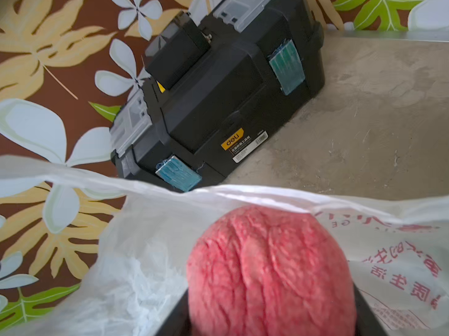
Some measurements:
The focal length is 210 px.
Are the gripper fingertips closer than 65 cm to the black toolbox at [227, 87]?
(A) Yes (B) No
A
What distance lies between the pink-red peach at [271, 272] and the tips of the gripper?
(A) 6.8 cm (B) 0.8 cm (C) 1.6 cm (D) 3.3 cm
D
